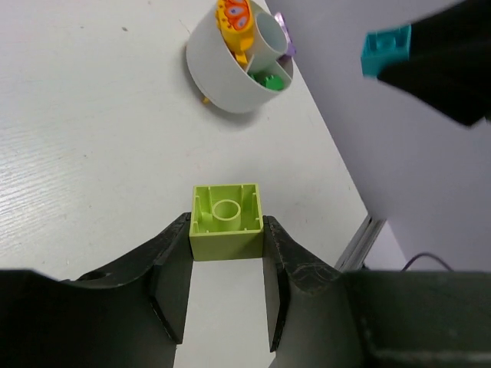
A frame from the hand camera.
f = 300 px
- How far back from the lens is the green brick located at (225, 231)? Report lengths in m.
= 0.129
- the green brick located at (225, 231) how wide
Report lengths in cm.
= 3.1
